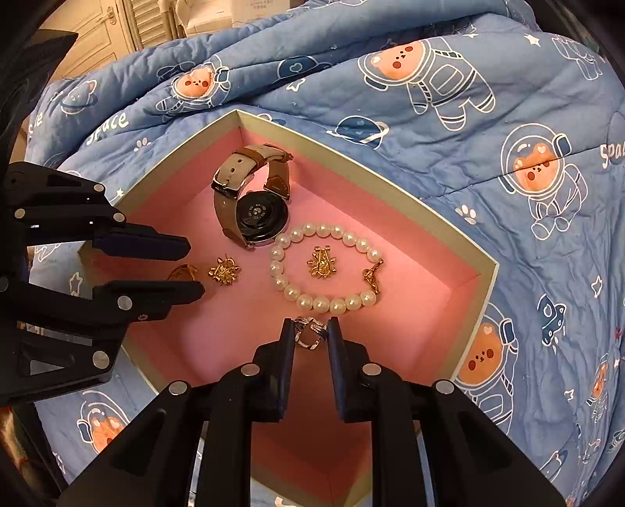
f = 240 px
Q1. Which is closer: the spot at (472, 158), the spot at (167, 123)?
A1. spot at (472, 158)

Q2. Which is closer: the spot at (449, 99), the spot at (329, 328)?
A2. spot at (329, 328)

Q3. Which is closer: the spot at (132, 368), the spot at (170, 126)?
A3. spot at (132, 368)

